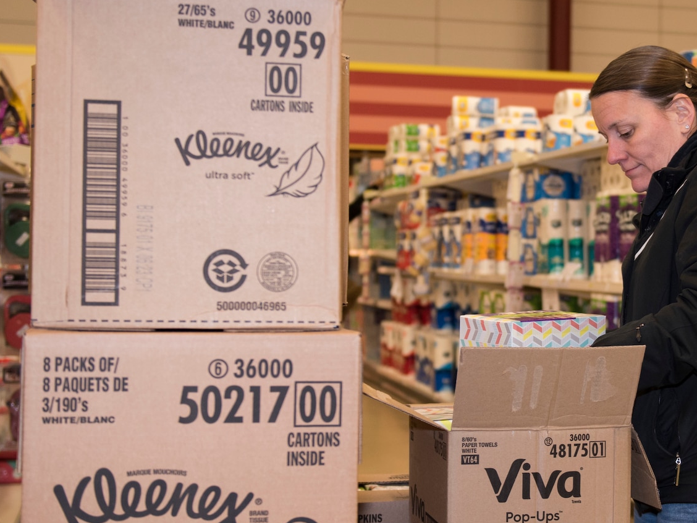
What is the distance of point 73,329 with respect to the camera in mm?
1139

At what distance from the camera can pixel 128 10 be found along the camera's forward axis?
3.76ft

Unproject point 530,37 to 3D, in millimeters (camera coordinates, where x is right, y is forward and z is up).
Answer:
(1835, 9379, 2253)

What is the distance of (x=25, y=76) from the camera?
5.40 m

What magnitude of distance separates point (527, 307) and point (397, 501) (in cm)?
319

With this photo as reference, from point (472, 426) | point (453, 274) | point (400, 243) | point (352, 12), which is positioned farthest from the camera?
point (352, 12)

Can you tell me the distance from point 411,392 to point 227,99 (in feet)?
18.2

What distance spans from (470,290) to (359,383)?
190 inches

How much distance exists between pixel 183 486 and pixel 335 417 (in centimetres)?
20

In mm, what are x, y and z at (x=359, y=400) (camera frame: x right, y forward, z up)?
(14, 1154, -173)

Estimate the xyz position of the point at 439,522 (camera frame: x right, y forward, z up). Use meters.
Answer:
(0.14, 1.43, -0.40)

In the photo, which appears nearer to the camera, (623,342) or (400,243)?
(623,342)

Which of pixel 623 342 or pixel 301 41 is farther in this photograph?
pixel 623 342

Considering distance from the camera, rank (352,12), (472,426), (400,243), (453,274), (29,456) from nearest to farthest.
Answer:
(29,456), (472,426), (453,274), (400,243), (352,12)

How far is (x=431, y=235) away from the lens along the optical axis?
241 inches

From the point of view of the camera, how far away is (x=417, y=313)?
6819 millimetres

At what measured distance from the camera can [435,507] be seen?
1.45 meters

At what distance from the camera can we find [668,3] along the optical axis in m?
9.50

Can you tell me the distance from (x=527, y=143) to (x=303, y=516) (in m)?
4.25

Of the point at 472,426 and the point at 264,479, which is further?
the point at 472,426

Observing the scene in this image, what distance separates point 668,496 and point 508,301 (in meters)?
3.24

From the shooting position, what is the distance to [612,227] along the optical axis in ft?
12.3

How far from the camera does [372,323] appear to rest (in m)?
8.67
